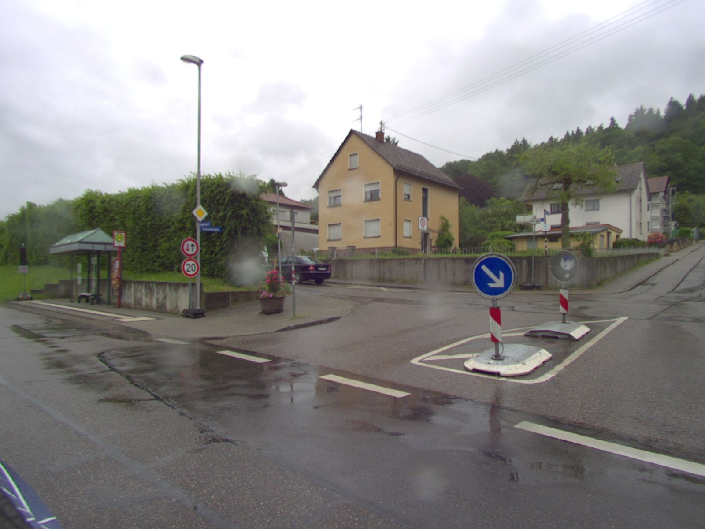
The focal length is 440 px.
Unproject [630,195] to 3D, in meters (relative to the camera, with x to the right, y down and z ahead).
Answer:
(32.98, -7.95, 51.67)

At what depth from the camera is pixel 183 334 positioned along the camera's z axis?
1140cm

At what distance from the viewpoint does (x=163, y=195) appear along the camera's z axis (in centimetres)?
1950

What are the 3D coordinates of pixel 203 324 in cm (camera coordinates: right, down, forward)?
(-415, 162, 1230)

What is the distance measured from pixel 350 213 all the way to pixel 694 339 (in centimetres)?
2843

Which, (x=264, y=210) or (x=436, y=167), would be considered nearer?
(x=436, y=167)

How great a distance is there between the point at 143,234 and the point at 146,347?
729cm

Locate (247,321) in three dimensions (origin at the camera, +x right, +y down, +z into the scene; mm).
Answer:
(-2990, 1590, 12630)

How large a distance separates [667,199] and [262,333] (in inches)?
3286

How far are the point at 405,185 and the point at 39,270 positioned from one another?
26467 millimetres

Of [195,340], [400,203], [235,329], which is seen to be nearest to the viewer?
[195,340]

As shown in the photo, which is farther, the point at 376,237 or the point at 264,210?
the point at 376,237

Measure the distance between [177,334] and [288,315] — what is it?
316cm

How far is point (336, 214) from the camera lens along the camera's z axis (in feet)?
118

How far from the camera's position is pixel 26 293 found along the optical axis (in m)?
23.0

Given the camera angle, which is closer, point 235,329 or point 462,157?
point 462,157

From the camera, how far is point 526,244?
145 feet

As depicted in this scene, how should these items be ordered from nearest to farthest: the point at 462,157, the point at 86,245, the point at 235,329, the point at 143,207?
1. the point at 462,157
2. the point at 235,329
3. the point at 86,245
4. the point at 143,207

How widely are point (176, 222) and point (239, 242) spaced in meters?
4.45

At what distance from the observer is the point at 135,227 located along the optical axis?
846 inches

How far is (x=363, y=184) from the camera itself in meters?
34.0

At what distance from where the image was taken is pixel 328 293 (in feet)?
60.8

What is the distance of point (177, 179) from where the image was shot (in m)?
17.7
